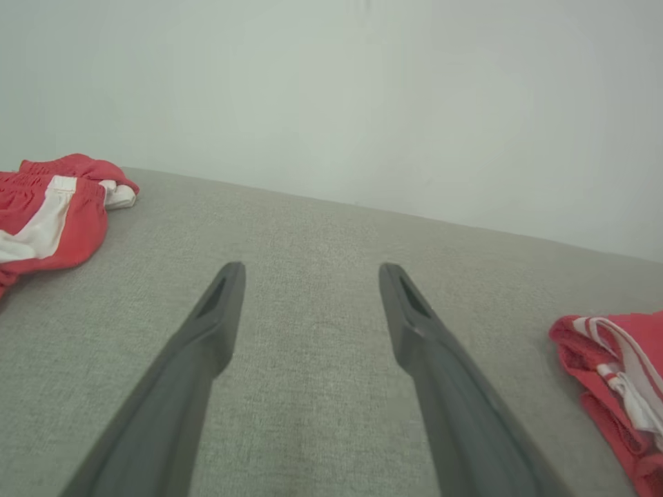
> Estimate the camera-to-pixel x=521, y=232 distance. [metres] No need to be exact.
Approx. 0.70 m.
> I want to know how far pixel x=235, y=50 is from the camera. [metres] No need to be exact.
Approx. 0.51 m.
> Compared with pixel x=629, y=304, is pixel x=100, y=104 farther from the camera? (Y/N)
Y.
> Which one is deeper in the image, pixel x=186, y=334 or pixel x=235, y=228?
Pixel x=235, y=228.
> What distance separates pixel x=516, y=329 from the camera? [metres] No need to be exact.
Approx. 0.28 m.
